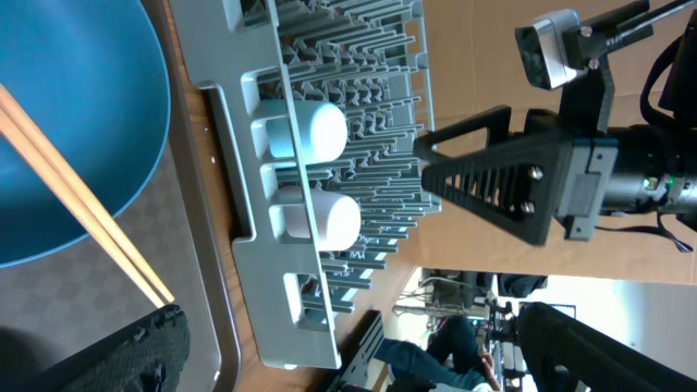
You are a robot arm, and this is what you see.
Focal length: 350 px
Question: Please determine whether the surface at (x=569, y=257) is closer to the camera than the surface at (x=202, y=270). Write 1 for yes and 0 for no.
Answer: 0

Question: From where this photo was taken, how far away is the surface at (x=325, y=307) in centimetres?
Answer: about 34.7 centimeters

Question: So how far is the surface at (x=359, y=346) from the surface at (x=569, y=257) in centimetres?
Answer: about 57.5 centimeters

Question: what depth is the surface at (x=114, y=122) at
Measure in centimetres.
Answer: about 24.1 centimeters

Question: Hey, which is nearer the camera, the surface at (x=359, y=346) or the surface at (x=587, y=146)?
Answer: the surface at (x=587, y=146)

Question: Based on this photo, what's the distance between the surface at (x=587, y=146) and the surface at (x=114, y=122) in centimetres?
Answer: about 29.5 centimeters

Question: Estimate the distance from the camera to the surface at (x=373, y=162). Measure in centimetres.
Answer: about 64.5 centimeters

